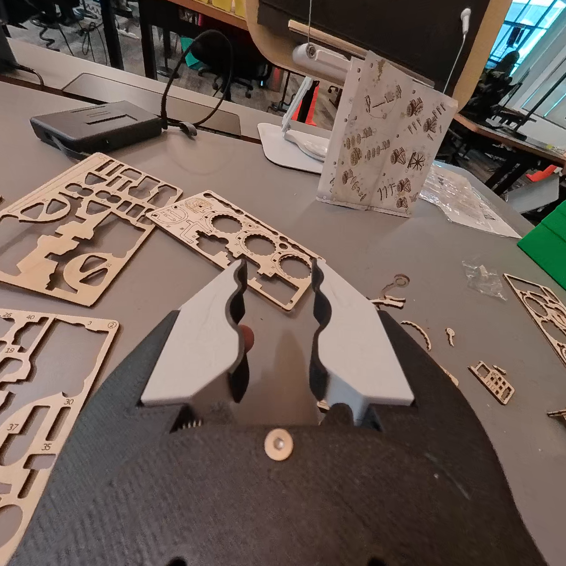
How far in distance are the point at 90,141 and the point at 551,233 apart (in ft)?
2.274

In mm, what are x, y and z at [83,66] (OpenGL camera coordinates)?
(-339, 368, -404)

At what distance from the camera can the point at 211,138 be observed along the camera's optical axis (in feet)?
1.233

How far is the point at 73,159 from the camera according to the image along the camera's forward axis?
0.837 ft

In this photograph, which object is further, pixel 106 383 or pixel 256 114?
pixel 256 114

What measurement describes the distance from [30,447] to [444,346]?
313 millimetres

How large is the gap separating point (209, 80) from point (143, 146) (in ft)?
11.496

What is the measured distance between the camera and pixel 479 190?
62.0 cm

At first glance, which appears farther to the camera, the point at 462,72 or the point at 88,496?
the point at 462,72

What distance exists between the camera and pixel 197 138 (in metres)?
0.366

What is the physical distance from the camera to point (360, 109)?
28.9 cm

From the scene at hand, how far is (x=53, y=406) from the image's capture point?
127mm

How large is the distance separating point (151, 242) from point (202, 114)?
0.336 m

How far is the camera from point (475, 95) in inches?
73.22

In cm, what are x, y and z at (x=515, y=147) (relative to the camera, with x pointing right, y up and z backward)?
(184.0, 107.3, -187.7)

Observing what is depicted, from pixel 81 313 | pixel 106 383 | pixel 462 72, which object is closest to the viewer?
pixel 106 383

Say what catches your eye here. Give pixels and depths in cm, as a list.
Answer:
- small plastic bag (484, 275): 33.2 cm
- instruction booklet (383, 147): 33.1 cm
- black box (95, 125): 27.0 cm
- grey table (352, 233): 32.3 cm

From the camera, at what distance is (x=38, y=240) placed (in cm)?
17.4
